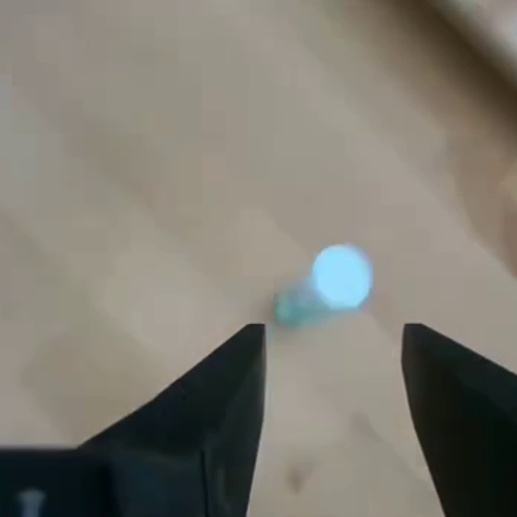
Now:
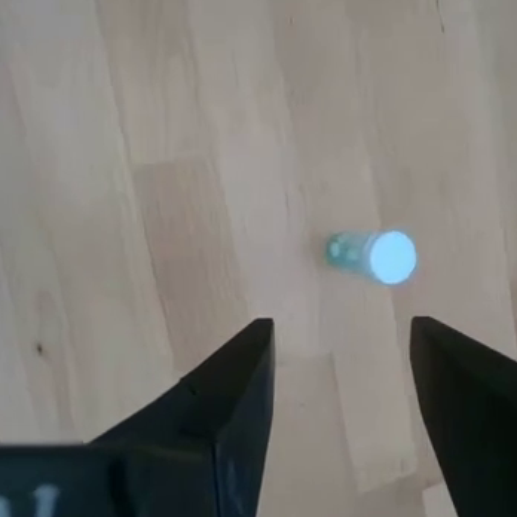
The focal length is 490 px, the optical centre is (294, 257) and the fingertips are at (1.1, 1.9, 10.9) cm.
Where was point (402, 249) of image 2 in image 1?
[344, 259]
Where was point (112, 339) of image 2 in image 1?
out of view
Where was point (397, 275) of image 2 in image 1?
[359, 290]
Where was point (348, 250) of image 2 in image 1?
[296, 301]
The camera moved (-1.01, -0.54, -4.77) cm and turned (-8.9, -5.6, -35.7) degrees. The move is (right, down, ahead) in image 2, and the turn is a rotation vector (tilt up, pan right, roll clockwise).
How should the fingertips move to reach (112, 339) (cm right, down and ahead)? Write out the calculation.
In image 1: out of view, so can't triangulate
Depth: about 26.5 cm
Right of the camera = (x - centre x) * depth / focal length = (112 - 294) * 26.5 / 490 = -9.8 cm
Down from the camera = (y - centre y) * depth / focal length = (339 - 257) * 26.5 / 490 = 4.4 cm
From the fingertips = (right, down, depth) - fingertips = (-9.8, 4.4, 26.5) - (1.1, 1.9, 10.9) = (-10.9, 2.5, 15.6) cm
Would closing now pinch that exact spot? no
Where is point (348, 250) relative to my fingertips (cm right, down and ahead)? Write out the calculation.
In image 1: (296, 301)
Lens distortion: small
Corrected for the turn = (296, 301) rotated by (8.9, 5.6, 35.7) degrees = (338, 237)
Shift in y = 237 - 250 = -13 px
Pixels from centre = 237 - 257 = -20 px
Depth = (focal length * move down - pixels from centre * move ahead) / shift = (490 * (-0.54) - (-20) * (-4.77)) / (-13) = (-264.6 - 95.4) / (-13) = -360 / (-13) = 27.7 cm
Right of the camera = (x - centre x) * depth / focal length = (348 - 294) * 27.7 / 490 = 3.1 cm
Down from the camera = (y - centre y) * depth / focal length = (250 - 257) * 27.7 / 490 = -0.4 cm
From the fingertips = (right, down, depth) - fingertips = (3.1, -0.4, 27.7) - (1.1, 1.9, 10.9) = (2.0, -2.3, 16.8) cm
Would closing now pinch that exact spot? no
